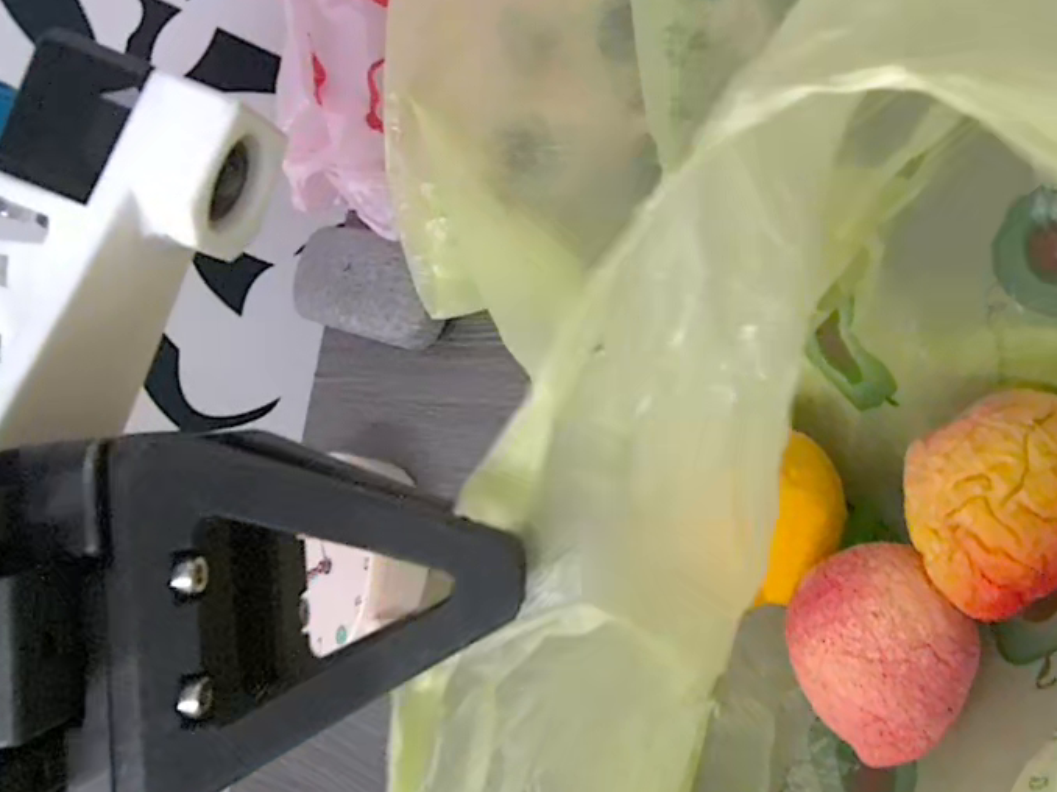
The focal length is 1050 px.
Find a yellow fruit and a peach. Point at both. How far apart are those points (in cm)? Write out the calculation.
Yellow fruit: pixel (806, 530), depth ≈ 37.6 cm
Peach: pixel (1015, 473), depth ≈ 30.9 cm
Offset across the image ≈ 6.1 cm
Depth offset = 37.6 − 30.9 = 6.7 cm
Straight-line distance = √(offset across the image² + depth offset²) = √(6.1² + 6.7²) = 9.1 cm
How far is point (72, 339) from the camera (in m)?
0.215
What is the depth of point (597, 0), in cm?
55.9
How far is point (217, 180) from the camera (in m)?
0.223
